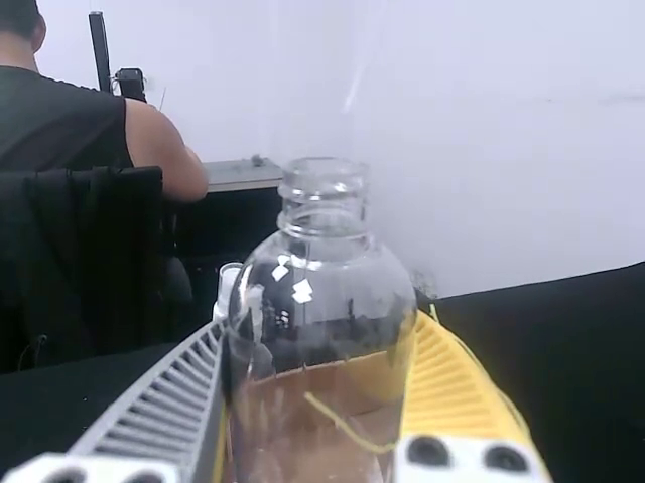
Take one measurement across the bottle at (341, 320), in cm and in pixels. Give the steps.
Actual size ≈ 4.4 cm
Endpoints: (228, 320), (413, 320)
Size in the image = 413 - 228 = 185 px
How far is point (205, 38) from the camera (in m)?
1.783
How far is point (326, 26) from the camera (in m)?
1.762
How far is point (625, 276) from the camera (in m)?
0.596
